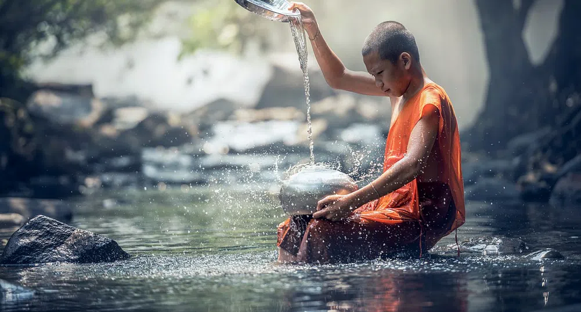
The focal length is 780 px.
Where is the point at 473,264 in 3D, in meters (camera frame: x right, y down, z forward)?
(1.16, 0.68, 4.93)

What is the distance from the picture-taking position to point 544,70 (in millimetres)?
19438

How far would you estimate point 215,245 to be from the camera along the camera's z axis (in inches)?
262

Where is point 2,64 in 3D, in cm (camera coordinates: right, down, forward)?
(-637, -202, 1728)

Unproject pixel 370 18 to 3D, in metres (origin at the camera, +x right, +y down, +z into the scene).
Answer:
(2.68, -4.61, 26.12)

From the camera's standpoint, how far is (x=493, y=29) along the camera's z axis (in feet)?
68.4

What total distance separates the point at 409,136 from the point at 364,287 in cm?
113

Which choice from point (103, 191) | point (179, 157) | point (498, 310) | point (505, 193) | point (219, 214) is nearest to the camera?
point (498, 310)

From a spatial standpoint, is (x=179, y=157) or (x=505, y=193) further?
(x=179, y=157)

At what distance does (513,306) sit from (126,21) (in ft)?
78.4

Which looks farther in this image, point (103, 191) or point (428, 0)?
point (428, 0)

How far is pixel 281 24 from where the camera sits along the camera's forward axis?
93.1 feet

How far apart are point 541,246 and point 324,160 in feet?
42.7

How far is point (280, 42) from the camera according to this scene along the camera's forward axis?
2752 cm

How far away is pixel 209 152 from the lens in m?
21.3

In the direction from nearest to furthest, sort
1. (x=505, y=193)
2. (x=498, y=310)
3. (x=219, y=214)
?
(x=498, y=310)
(x=219, y=214)
(x=505, y=193)

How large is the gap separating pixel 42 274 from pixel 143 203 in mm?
7235

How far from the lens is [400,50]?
15.7ft

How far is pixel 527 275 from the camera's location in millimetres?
4520

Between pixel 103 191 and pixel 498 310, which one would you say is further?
pixel 103 191

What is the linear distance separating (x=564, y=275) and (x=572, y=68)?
1420cm

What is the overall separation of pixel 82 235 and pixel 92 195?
350 inches

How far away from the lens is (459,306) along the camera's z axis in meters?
3.65
